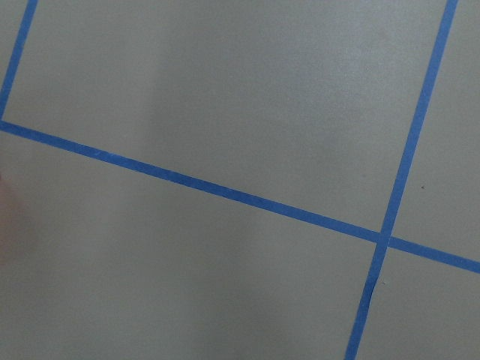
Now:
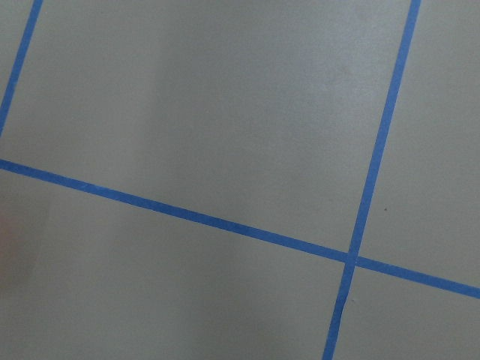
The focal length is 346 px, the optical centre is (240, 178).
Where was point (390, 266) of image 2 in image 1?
[425, 248]
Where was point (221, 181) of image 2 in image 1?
[245, 152]
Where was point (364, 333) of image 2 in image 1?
[394, 318]
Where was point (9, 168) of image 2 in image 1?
[17, 132]
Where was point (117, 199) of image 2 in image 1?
[132, 168]
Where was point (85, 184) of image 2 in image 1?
[98, 152]
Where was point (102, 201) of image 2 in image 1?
[116, 170]
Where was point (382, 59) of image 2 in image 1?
[425, 23]
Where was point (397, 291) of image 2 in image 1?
[431, 275]
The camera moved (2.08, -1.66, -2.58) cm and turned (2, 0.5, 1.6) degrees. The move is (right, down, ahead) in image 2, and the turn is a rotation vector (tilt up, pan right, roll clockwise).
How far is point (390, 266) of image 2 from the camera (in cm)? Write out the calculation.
In image 1: (425, 248)
Lens distortion: small
Without the rotation = (425, 248) rotated by (-2, -0.5, -1.6) degrees = (425, 255)
Disparity in x = 425 − 390 = 35 px
Pixels from centre = 425 − 240 = 185 px
Depth = (focal length × move right − pixels from centre × move ahead) ÷ disparity = (346 × 2.08 − 185 × (-2.58)) ÷ 35 = (719.68 − (-477.3)) ÷ 35 = 1196.98 ÷ 35 = 34.2 cm
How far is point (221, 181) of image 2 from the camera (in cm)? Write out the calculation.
In image 1: (245, 152)
Lens distortion: small
Without the rotation = (245, 152) rotated by (-2, -0.5, -1.6) degrees = (241, 164)
Disparity in x = 241 − 221 = 20 px
Pixels from centre = 241 − 240 = 1 px
Depth = (focal length × move right − pixels from centre × move ahead) ÷ disparity = (346 × 2.08 − 1 × (-2.58)) ÷ 20 = (719.68 − (-2.58)) ÷ 20 = 722.26 ÷ 20 = 36.1 cm
